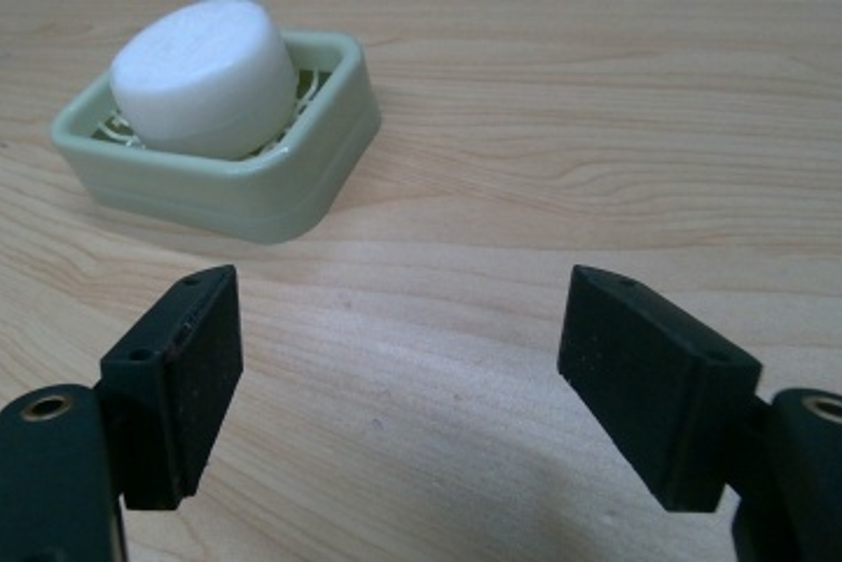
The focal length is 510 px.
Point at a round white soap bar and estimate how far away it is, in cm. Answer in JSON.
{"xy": [204, 80], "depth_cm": 16.9}
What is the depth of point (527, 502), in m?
0.120
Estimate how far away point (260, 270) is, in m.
0.181
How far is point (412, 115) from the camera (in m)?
0.213
